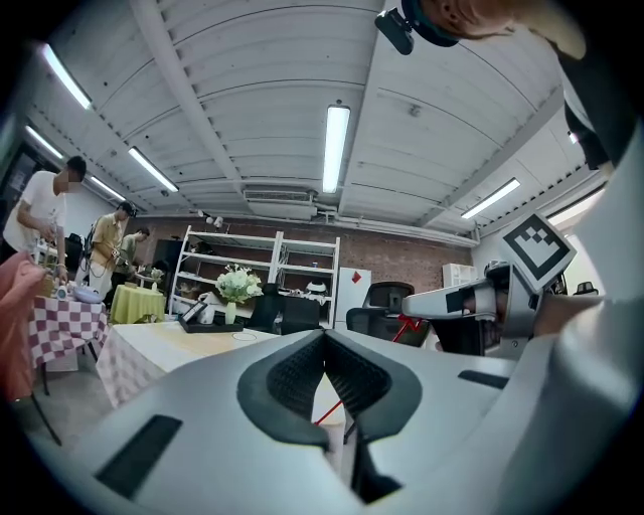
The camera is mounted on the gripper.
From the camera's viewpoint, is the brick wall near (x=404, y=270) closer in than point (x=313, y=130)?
no

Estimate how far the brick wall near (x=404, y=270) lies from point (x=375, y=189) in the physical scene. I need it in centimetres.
176.5 centimetres

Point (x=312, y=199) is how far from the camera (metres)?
2.601 metres

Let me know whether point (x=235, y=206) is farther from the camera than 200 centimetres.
yes

